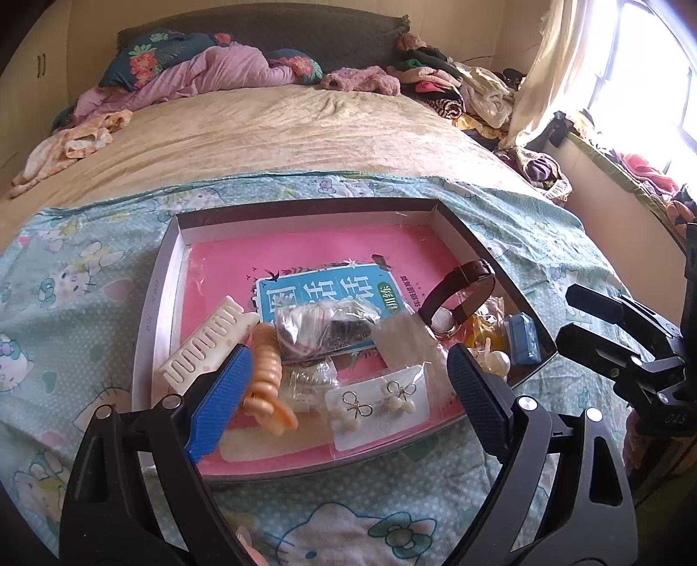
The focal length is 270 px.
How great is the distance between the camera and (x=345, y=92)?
3.439 ft

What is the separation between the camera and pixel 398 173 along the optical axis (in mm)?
435

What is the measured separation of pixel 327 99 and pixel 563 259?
958 mm

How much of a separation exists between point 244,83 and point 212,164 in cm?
99.5

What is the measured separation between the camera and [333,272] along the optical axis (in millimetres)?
243

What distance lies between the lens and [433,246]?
11.82 inches

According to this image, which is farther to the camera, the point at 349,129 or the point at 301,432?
the point at 349,129

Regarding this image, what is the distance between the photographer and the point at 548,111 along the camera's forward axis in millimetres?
1091

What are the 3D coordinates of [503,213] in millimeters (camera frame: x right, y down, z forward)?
(264, -110, 393)

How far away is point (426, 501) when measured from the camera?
0.125 meters

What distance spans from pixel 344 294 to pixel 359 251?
0.210 ft

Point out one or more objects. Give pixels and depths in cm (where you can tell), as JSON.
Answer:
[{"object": "white comb", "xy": [204, 343], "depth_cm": 13.8}, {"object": "small blue box", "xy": [525, 340], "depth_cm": 17.3}, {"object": "brown-strapped watch", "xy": [461, 296]}, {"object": "shallow box tray", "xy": [304, 208], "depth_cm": 26.8}, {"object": "orange spiral hair tie", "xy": [265, 383]}, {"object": "silver packet", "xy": [322, 327], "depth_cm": 16.8}]

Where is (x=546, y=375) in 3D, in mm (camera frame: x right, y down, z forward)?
(194, 96, 196)

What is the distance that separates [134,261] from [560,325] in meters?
0.471

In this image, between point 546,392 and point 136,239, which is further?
point 136,239

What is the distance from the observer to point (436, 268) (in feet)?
0.893

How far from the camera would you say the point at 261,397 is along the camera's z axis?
0.122m

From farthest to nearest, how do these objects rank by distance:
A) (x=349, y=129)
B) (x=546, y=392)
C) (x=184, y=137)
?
(x=349, y=129) → (x=184, y=137) → (x=546, y=392)
